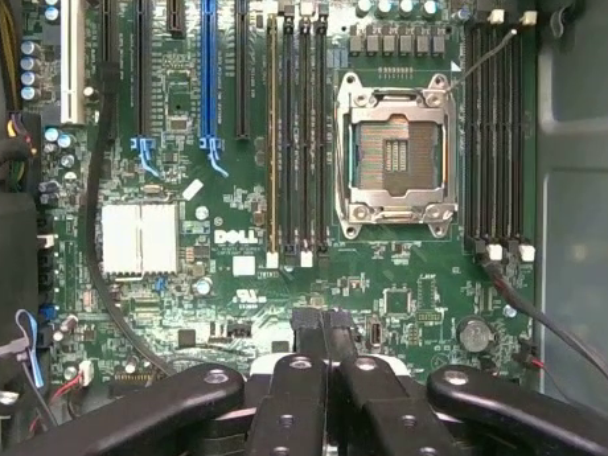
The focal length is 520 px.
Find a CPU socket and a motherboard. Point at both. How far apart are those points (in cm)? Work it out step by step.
CPU socket: pixel (397, 151), depth ≈ 32.8 cm
Motherboard: pixel (308, 155), depth ≈ 32.5 cm
Gap across the image ≈ 5.6 cm
Depth gap = 32.8 - 32.5 = 0.3 cm
Distance = √(gap across the image² + depth gap²) = √(5.6² + 0.3²) = 5.6 cm
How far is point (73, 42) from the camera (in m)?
0.31
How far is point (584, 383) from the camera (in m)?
0.29
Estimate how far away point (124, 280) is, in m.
0.32
